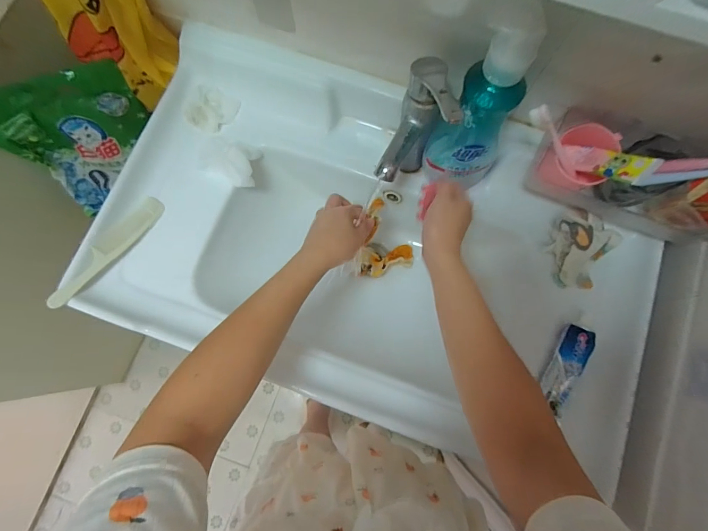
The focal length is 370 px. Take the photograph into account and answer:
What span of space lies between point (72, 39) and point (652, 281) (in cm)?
93.9

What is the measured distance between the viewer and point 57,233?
0.829m

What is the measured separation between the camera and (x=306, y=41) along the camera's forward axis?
1.796ft

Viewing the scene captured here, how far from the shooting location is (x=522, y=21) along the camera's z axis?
0.331m

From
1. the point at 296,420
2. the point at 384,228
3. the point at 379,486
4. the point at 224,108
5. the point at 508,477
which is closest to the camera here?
the point at 508,477

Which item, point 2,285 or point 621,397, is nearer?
point 621,397

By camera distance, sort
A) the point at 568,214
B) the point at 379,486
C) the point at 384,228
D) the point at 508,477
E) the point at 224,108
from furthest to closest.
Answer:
the point at 384,228, the point at 224,108, the point at 568,214, the point at 379,486, the point at 508,477

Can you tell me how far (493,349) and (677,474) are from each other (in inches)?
11.35

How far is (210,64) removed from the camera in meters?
0.599

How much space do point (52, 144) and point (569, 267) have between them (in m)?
0.918

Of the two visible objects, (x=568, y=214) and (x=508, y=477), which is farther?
(x=568, y=214)

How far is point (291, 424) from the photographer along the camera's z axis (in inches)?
50.27

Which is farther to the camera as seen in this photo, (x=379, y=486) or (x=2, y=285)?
(x=2, y=285)

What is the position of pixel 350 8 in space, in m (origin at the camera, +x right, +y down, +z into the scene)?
(-0.005, -0.337, 0.480)

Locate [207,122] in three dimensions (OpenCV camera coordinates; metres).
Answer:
(-0.245, -0.238, 0.613)

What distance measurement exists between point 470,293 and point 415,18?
341mm

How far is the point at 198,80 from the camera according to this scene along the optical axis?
607 mm

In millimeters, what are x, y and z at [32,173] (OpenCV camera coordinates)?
(-665, -191, 759)

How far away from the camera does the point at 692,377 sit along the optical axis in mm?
456

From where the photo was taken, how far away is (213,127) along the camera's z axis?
2.021ft

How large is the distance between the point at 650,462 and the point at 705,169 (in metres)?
0.365

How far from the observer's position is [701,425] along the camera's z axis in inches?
16.84

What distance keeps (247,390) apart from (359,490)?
0.648 feet
